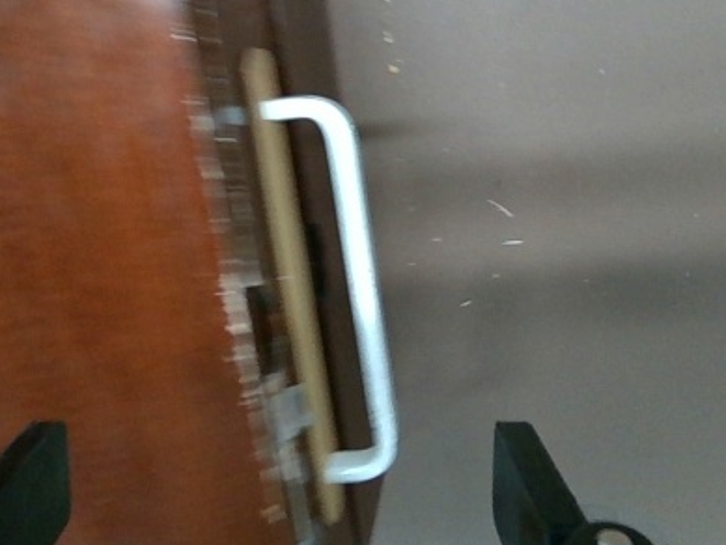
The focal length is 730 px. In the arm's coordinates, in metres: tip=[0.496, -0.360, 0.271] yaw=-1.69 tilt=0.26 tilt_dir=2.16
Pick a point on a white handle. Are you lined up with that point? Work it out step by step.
White handle: pixel (349, 465)
Going straight down, the gripper lands at: (365, 252)
Error right in the picture: about -0.008 m
Error up in the picture: about -0.096 m
Picture right, in the arm's axes = (cos(yaw), sin(yaw)) = (cos(-1.69), sin(-1.69)) = (-0.119, -0.993)
Picture up, in the arm's axes = (-sin(yaw), cos(yaw)) = (0.993, -0.119)
Move = error right * picture right + error up * picture up = -0.008 * (-0.119, -0.993) + (-0.096) * (0.993, -0.119) = (-0.094, 0.019) m
Goal = tip + move = (0.496, -0.360) + (-0.094, 0.019) = (0.402, -0.341) m
Length of the move = sqrt((-0.094)^2 + 0.019^2) = 0.096 m
Lined up (within 0.02 m)? 0.096 >= 0.02, so no
